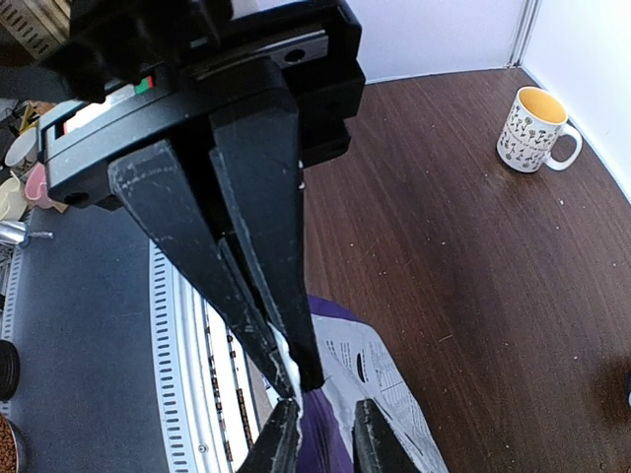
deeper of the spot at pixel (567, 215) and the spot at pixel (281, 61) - The spot at pixel (567, 215).
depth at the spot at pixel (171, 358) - 15.2 inches.
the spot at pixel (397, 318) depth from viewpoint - 15.5 inches.
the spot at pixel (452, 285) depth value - 16.0 inches.
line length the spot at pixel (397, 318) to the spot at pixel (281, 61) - 14.3 inches.
